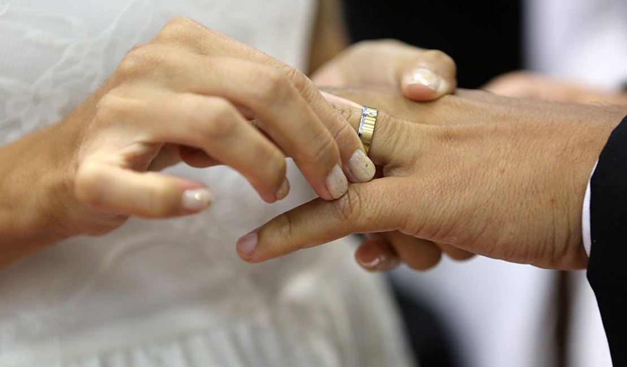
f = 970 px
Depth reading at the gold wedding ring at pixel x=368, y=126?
38.2 centimeters
